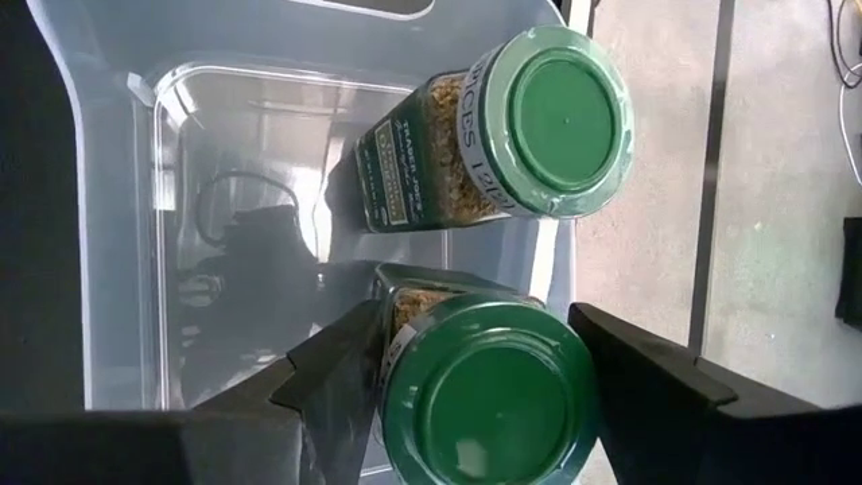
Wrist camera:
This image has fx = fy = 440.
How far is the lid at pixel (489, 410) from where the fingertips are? The fingertips are 32 mm from the lid at pixel (489, 410).
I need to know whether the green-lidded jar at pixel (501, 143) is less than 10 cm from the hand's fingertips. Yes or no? Yes.
